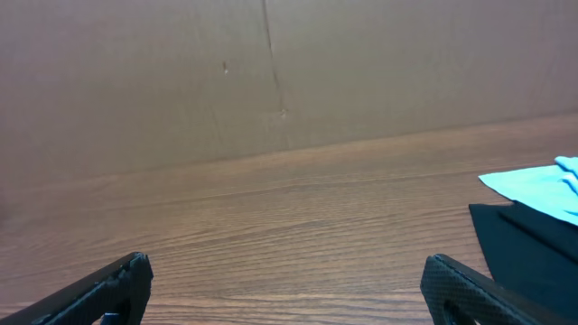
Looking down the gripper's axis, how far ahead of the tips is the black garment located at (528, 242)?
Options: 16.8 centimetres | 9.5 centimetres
16.8 centimetres
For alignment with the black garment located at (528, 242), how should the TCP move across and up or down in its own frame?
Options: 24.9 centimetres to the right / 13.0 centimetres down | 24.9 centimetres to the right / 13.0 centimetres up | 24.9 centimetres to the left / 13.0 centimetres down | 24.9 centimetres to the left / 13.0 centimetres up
24.9 centimetres to the right / 13.0 centimetres down
